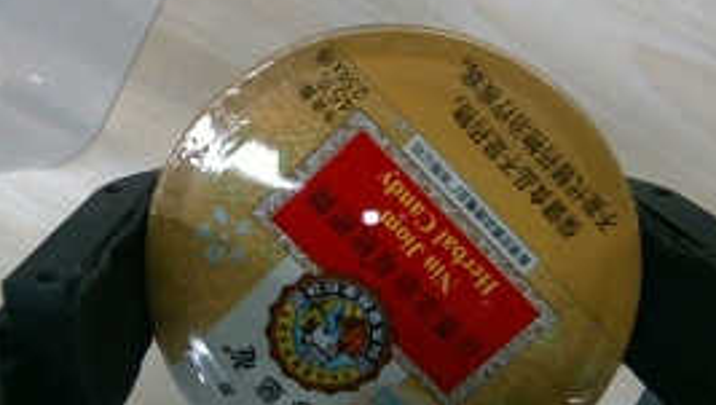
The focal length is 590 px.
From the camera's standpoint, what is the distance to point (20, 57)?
0.621ft

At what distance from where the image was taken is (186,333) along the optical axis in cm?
8.1

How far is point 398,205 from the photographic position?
0.077 metres

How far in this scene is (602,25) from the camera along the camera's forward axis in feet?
0.638

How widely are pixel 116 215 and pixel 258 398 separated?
1.27 inches

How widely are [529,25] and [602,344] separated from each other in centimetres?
13.9

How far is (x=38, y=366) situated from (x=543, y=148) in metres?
0.068

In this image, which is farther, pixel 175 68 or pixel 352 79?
pixel 175 68

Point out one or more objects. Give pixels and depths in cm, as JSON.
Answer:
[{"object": "round gold candy tin", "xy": [392, 258], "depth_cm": 7.9}]

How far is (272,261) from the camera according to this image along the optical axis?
79mm

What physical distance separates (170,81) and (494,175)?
0.145 metres

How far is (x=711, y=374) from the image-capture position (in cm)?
7.4

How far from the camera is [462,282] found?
0.079 metres

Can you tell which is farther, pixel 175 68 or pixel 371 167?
pixel 175 68

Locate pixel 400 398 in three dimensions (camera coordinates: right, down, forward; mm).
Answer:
(6, 27, 82)

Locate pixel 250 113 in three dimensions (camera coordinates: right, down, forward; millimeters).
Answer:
(-14, -12, 76)

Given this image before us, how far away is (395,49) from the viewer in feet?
0.248
